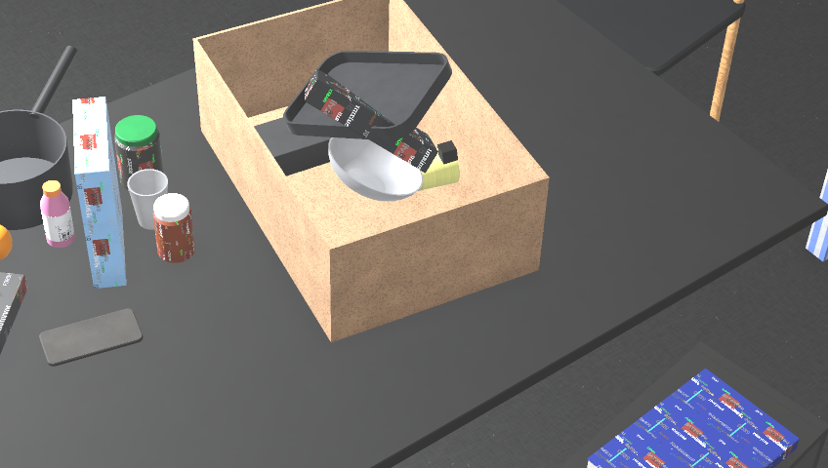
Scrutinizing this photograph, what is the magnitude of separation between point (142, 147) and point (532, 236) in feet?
2.341

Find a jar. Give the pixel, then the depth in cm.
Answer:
[174,228], 269.8 cm

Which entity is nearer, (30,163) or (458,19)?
(30,163)

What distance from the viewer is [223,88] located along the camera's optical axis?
2.778m

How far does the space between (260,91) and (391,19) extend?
11.29 inches

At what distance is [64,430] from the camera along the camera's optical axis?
249.3 centimetres

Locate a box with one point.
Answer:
[365, 119]

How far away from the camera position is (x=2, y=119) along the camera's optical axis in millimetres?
2876

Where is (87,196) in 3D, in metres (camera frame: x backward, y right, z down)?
(-2.565, -0.531, -0.061)

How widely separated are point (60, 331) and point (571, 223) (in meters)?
0.924

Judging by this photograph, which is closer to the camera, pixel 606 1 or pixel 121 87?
pixel 606 1

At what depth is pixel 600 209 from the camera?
2.891m

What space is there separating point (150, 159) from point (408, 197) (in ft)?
1.547

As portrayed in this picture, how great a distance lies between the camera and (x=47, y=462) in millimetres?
2447

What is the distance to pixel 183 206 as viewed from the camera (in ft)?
8.859

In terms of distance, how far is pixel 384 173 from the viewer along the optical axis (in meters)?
2.849

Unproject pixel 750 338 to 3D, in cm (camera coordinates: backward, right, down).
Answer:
(-383.7, 81.8, 25.5)

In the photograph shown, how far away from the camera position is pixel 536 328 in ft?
8.779

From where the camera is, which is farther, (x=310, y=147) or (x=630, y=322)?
(x=310, y=147)
